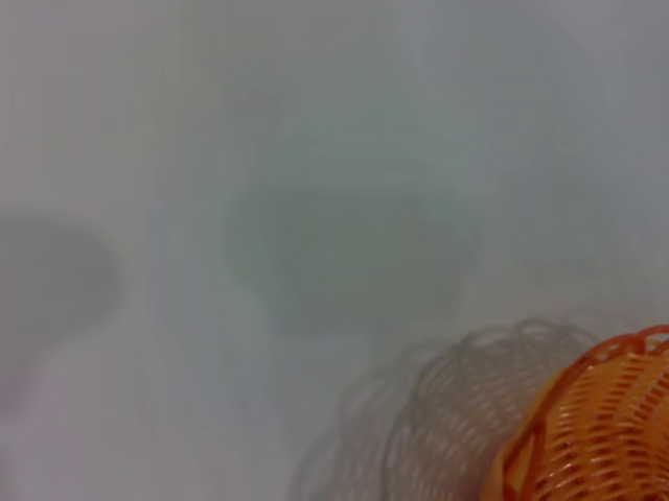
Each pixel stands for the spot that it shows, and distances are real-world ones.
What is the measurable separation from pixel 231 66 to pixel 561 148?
0.181 meters

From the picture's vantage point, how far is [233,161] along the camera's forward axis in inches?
8.11

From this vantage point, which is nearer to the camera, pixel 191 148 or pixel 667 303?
pixel 191 148

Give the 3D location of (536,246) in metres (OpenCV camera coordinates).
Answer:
(0.092, -0.003, 0.283)

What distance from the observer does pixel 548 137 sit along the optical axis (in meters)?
0.316

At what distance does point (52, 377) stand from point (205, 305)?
0.147 feet

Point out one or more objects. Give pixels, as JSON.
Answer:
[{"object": "basket", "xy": [602, 428]}]

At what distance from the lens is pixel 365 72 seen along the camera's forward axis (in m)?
0.255

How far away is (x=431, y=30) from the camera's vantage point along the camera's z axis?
289 millimetres

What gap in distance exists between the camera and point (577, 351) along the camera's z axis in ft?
0.904

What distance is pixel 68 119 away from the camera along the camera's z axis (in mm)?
179

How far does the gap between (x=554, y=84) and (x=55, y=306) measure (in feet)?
0.903

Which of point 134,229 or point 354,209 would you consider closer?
point 134,229

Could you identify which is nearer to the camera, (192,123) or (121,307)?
(121,307)

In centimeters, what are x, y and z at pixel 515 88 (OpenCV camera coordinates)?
(9.2, -8.1, 31.4)

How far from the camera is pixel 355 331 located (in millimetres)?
212

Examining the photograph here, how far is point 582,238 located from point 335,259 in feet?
0.488

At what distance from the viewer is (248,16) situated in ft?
0.753
